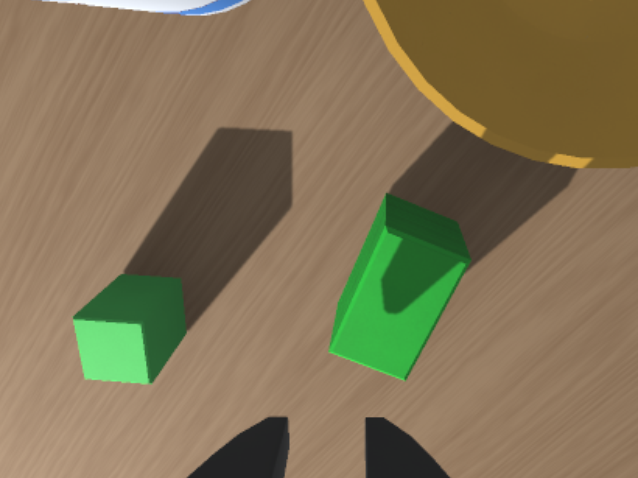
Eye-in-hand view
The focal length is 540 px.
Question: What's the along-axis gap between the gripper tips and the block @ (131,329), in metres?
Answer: 0.024 m.

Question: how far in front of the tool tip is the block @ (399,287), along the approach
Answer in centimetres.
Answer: 1.7 cm.

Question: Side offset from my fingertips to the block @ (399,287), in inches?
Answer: 0.8 in right.

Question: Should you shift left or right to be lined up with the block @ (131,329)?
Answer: Left.

